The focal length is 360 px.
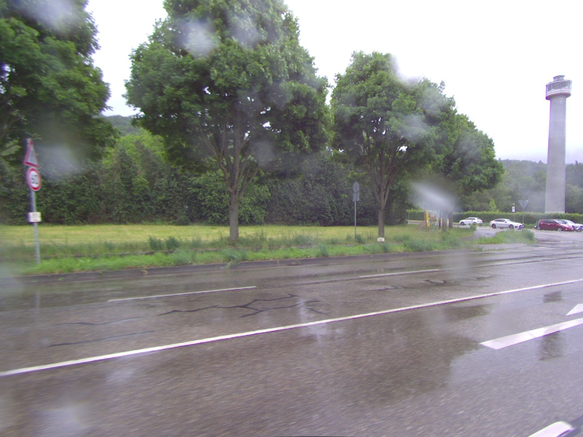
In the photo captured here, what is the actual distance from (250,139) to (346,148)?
17.9 ft

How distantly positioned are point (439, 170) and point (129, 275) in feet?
73.1

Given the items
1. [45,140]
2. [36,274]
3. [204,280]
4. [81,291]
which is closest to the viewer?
[36,274]

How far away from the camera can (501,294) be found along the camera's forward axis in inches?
275

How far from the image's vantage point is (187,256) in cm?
1119

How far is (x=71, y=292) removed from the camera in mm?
9849

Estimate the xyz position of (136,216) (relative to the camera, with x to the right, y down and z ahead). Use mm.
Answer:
(-17712, -268, 42621)

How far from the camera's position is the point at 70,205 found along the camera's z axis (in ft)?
133

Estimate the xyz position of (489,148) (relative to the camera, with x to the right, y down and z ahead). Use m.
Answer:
(20.73, -7.10, 36.24)

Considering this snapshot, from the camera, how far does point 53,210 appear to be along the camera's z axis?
39543 millimetres

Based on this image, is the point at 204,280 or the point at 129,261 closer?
the point at 129,261

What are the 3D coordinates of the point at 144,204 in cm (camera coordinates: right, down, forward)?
(-1683, -151, 4278)

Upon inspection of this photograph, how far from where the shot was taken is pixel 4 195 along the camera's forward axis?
4002 centimetres

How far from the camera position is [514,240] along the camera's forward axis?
22.8 meters

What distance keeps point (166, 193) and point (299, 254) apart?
34848 millimetres

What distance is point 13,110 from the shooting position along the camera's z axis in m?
14.0

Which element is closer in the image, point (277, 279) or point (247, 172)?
point (277, 279)

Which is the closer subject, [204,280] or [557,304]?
[557,304]

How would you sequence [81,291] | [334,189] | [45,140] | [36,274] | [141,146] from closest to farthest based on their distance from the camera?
1. [36,274]
2. [81,291]
3. [45,140]
4. [141,146]
5. [334,189]

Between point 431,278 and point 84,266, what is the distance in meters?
9.10

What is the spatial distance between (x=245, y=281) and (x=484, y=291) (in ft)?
23.0

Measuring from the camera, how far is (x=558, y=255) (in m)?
13.5

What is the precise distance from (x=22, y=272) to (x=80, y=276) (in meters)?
1.24
